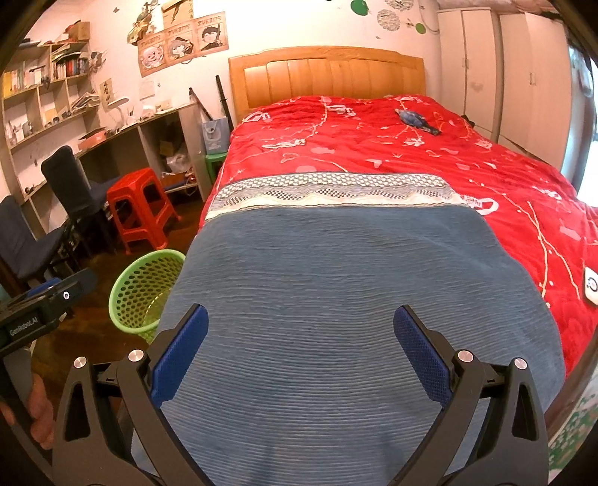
How far back from the lens is the point at (297,307)?
28.3 centimeters
Along the viewing direction, how far away is the point at (137,311)?
54.9 centimeters
The point at (168,90): how much farther than the point at (345,273)?
111.6 centimeters
which of the point at (387,317) and the point at (438,258) does the camera see from farther away
the point at (438,258)
